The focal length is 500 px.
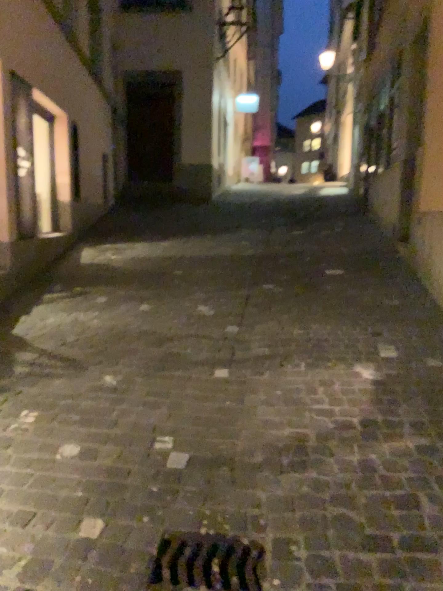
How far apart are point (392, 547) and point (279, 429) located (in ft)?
2.62

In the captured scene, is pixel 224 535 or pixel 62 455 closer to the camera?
pixel 224 535

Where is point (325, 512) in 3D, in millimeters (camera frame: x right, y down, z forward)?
(383, 817, 1813)

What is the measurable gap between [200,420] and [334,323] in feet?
5.29

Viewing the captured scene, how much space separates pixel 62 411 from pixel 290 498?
1.24 m

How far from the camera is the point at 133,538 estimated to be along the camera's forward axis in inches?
67.9

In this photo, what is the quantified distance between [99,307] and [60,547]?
2.51 m

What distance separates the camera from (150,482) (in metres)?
2.00

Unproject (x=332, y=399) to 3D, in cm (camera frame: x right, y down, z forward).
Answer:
(59, 58, 261)

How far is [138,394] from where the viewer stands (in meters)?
2.68

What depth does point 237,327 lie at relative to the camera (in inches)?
144

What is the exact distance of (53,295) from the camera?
14.0ft

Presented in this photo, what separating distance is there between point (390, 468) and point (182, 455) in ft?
2.88

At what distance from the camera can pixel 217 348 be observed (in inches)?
130

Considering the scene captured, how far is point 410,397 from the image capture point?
2.60m

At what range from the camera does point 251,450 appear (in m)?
2.21

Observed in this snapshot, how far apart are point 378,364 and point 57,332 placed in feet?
7.06

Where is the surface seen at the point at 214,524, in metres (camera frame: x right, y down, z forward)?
(-0.02, 0.86, 1.81)

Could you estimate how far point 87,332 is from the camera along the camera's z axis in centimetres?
349
